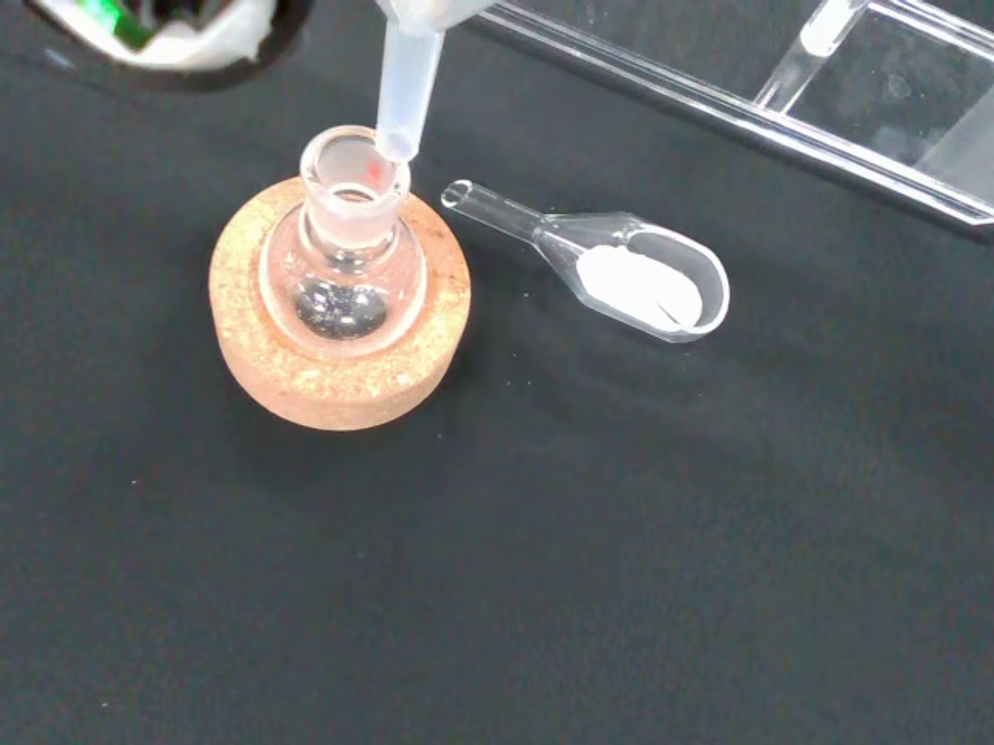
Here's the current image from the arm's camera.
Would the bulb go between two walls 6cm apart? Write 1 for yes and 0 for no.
1
